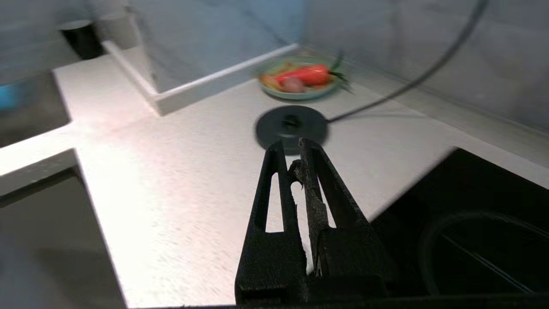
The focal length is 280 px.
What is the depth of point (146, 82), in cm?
63.3
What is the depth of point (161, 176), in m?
0.464
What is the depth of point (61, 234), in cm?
63.4
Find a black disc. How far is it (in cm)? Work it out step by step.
Pixel: (290, 122)
Edges: (256, 130), (327, 130)
Apparent span = 327 - 256 = 71 px
True span ≈ 13.3 cm
Depth = focal length × true span / apparent span = 280 × 13.3 / 71 = 52.5 cm
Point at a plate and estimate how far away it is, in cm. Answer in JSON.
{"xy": [300, 60], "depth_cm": 71.8}
